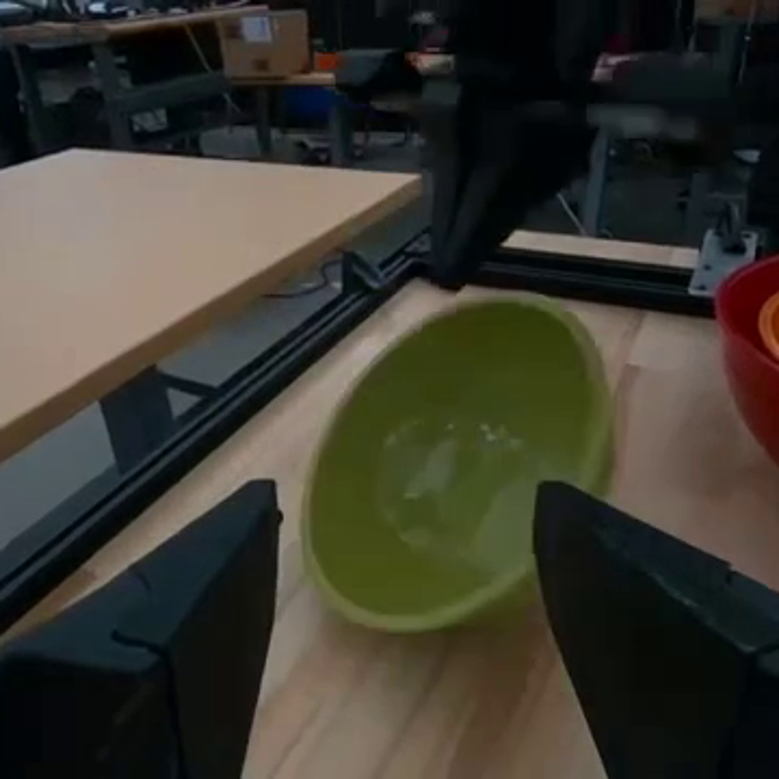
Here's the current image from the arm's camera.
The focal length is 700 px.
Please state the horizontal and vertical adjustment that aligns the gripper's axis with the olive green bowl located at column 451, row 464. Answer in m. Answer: right by 0.043 meters, then down by 0.119 meters
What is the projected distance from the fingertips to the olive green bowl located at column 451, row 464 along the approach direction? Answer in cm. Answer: 27.1 centimeters
